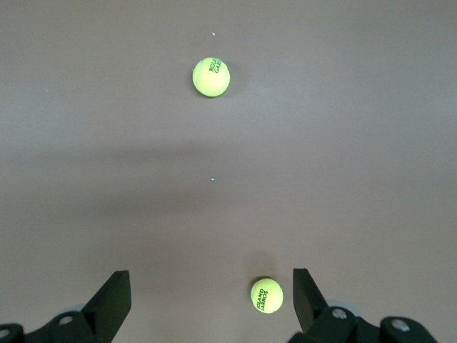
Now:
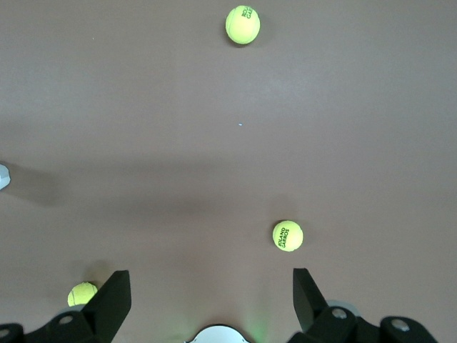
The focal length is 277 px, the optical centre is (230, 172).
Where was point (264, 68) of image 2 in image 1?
[236, 119]
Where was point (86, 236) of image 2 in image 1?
[45, 302]
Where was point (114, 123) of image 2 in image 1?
[74, 181]
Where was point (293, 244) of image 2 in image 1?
[273, 306]
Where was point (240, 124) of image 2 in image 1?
[212, 179]
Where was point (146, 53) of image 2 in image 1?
[107, 106]
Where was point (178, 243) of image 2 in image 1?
[149, 305]
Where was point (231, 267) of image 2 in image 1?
[208, 328]
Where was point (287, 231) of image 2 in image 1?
[265, 293]
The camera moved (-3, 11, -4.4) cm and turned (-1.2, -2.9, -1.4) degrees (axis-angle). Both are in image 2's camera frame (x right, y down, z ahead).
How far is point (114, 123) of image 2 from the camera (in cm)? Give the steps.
In image 1: (74, 181)
Lens distortion: small
Corrected for the turn = (74, 181) rotated by (1.2, 2.9, 1.4) degrees = (92, 171)
Shift in y = 171 − 123 = 48 px
Pixels from centre = 171 − 172 = -1 px
Depth = (focal length × move down − pixels from centre × move ahead) ÷ shift = (277 × 11 − (-1) × (-4.4)) ÷ 48 = (3047 − 4.4) ÷ 48 = 3042.6 ÷ 48 = 63.4 cm
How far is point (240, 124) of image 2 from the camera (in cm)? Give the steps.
In image 1: (212, 179)
Lens distortion: small
Corrected for the turn = (212, 179) rotated by (1.2, 2.9, 1.4) degrees = (226, 173)
Shift in y = 173 − 124 = 49 px
Pixels from centre = 173 − 172 = 1 px
Depth = (focal length × move down − pixels from centre × move ahead) ÷ shift = (277 × 11 − 1 × (-4.4)) ÷ 49 = (3047 − (-4.4)) ÷ 49 = 3051.4 ÷ 49 = 62.3 cm
